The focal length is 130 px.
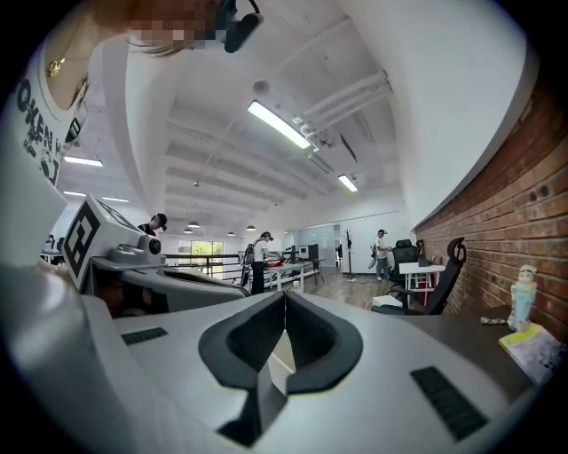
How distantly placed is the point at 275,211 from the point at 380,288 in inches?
221.31

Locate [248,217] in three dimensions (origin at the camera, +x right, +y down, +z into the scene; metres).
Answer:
(-1.770, -0.401, 6.241)

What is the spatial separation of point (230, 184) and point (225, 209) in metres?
1.573

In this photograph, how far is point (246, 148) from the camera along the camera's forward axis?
2.843 m

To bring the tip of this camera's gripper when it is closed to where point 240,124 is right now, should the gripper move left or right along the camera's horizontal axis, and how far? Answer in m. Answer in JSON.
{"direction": "left", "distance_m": 0.863}

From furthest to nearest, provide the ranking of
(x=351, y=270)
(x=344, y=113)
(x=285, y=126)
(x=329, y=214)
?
(x=329, y=214) → (x=351, y=270) → (x=285, y=126) → (x=344, y=113)

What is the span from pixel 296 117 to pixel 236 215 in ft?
17.405

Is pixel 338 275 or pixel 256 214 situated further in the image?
pixel 256 214

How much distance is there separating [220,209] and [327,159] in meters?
5.123

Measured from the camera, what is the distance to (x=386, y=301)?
1.532m

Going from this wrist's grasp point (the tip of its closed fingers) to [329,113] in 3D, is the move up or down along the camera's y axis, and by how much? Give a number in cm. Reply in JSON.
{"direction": "up", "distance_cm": 153.7}

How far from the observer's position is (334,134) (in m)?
2.023

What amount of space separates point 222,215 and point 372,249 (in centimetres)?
620.5

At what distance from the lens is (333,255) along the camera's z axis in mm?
5173

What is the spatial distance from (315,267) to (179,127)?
5.940m

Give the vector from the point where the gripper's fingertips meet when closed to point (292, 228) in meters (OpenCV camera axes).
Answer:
(0.318, 0.057, 6.354)

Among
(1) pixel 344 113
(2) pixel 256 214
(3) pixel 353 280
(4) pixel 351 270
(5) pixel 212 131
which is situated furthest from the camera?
(2) pixel 256 214

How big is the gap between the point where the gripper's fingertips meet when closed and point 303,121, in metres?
2.081

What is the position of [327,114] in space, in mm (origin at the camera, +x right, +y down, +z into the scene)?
(556, -1482, 1433)

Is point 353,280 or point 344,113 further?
point 353,280

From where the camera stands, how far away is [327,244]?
5.380m

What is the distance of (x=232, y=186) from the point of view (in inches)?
186.88

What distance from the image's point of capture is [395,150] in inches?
91.43

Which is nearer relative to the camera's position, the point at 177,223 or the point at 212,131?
the point at 212,131

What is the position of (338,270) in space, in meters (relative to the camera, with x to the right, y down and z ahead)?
(2.093, 1.755, 4.991)

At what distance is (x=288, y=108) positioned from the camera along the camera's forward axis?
5.611 feet

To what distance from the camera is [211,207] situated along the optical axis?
220.19 inches
